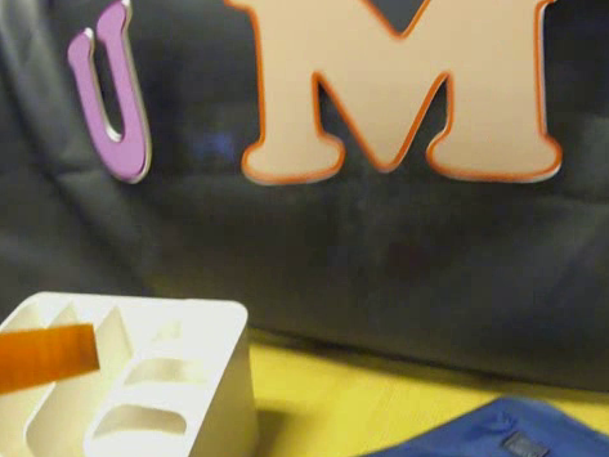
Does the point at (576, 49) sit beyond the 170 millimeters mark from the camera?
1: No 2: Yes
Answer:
2: Yes
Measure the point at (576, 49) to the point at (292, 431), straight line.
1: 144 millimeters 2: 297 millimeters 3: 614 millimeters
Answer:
3: 614 millimeters
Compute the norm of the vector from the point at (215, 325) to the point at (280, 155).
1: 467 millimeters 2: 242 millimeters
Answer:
2: 242 millimeters
